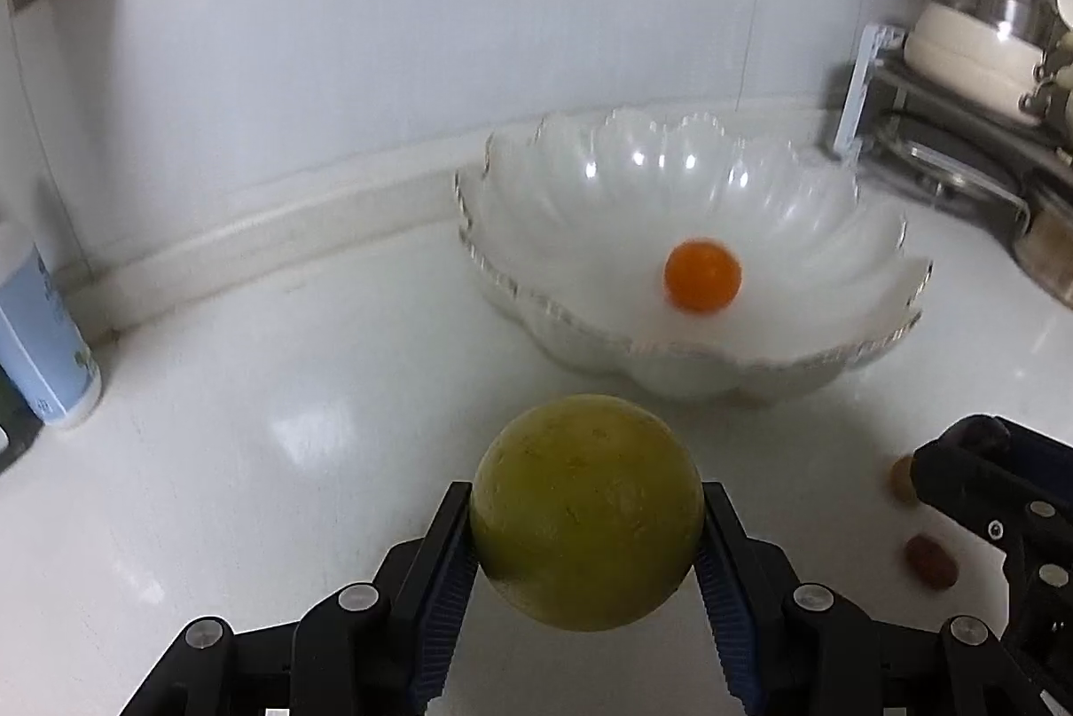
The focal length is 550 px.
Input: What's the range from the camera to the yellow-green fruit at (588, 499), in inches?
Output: Approximately 3.5 inches.
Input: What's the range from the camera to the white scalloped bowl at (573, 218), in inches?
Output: Approximately 14.8 inches.
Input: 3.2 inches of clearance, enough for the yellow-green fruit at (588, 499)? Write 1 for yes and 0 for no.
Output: 1
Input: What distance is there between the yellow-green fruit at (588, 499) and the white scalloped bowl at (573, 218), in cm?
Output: Looks like 31.1 centimetres.
